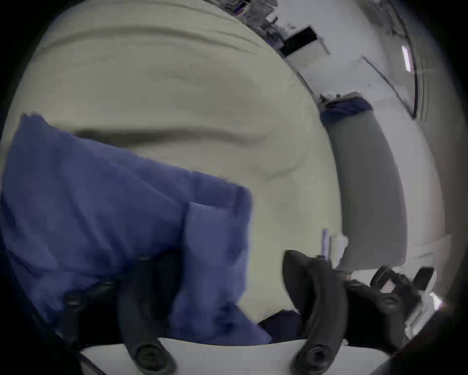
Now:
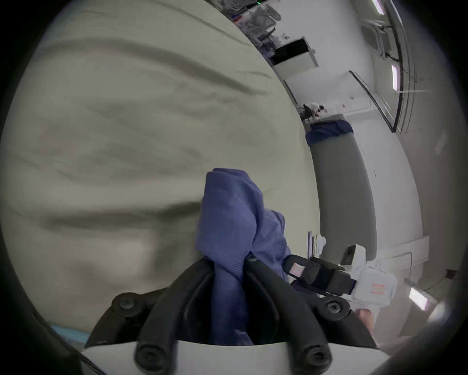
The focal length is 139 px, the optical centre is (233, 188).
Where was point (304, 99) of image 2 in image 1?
[320, 89]
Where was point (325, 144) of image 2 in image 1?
[343, 124]
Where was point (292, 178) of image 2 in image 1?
[289, 140]
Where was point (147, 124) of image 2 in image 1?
out of view
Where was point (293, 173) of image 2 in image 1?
[292, 136]
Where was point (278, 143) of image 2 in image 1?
[257, 88]
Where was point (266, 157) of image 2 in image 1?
[214, 88]
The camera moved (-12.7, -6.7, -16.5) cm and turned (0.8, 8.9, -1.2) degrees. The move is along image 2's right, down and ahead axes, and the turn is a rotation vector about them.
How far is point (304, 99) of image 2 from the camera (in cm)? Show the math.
In image 1: (320, 89)
Lens distortion: too large to triangulate
Depth ≈ 620.9 cm
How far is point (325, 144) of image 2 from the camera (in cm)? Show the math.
In image 1: (343, 124)
Lens distortion: too large to triangulate
Depth ≈ 115.8 cm
